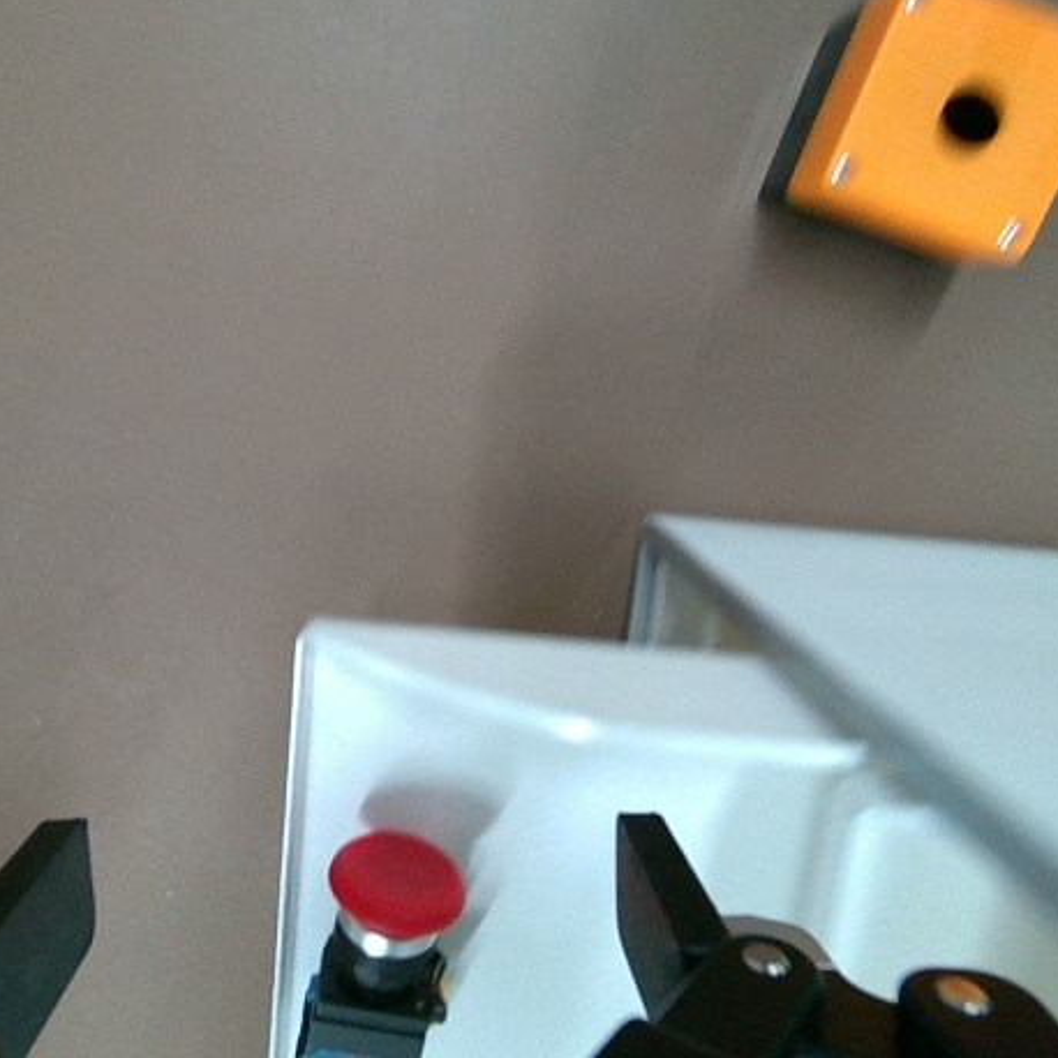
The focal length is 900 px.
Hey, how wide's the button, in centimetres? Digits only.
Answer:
3.9
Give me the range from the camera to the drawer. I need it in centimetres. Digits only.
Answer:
22.2
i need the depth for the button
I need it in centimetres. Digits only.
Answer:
24.9
